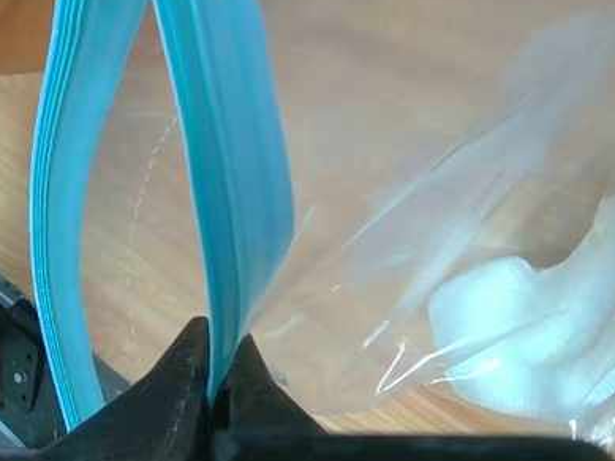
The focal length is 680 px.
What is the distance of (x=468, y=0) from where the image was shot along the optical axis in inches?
11.80

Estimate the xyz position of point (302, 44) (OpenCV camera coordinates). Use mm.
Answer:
(-3, -94, 348)

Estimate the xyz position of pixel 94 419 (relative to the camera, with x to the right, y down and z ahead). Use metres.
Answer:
(-0.029, 0.026, 0.090)

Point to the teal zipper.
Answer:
[223,116]

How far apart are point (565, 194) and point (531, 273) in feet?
0.116

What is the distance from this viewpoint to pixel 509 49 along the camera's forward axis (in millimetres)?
293

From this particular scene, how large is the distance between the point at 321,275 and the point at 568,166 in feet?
0.440

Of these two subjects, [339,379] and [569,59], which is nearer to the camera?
[569,59]

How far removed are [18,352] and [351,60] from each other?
370 millimetres

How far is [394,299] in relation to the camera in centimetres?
34.0

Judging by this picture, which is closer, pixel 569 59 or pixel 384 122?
pixel 569 59

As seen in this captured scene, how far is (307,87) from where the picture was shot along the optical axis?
1.147ft

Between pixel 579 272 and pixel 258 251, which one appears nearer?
pixel 258 251

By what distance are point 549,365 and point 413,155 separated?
0.110m

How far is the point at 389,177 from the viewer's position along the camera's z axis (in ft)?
1.091

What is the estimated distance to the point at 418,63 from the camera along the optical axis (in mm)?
316

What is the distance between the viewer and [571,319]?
28.3 centimetres

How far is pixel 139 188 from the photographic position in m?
0.433
